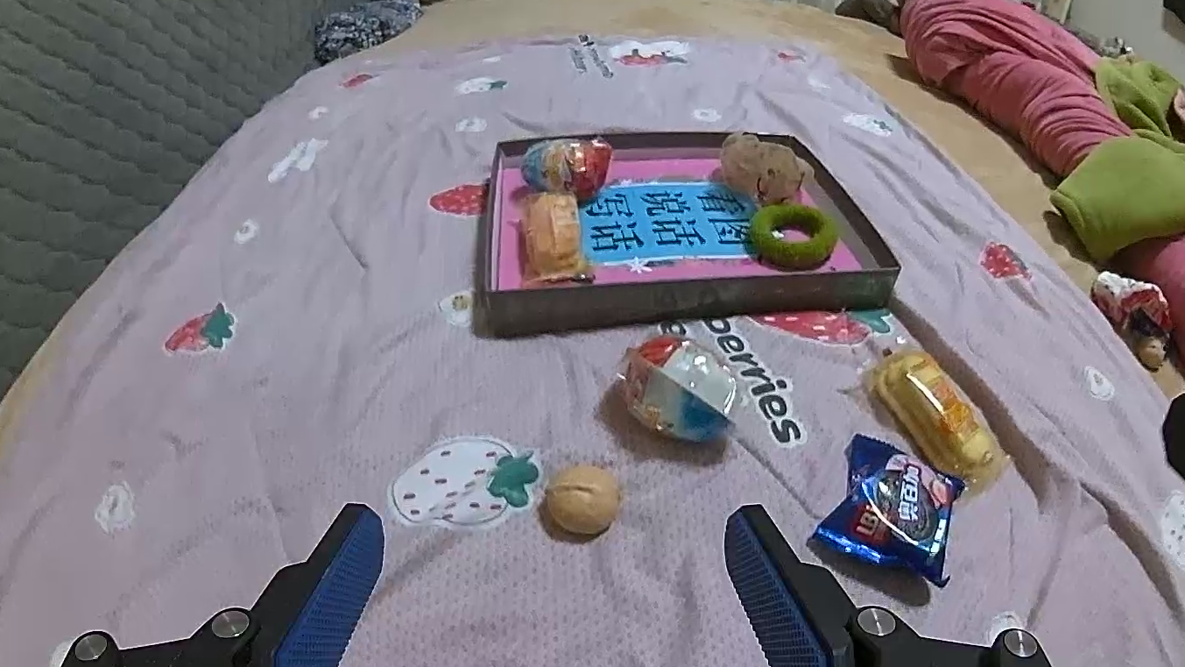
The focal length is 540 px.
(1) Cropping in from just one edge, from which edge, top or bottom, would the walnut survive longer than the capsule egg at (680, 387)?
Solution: top
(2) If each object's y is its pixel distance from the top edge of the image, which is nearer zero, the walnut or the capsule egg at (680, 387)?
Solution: the capsule egg
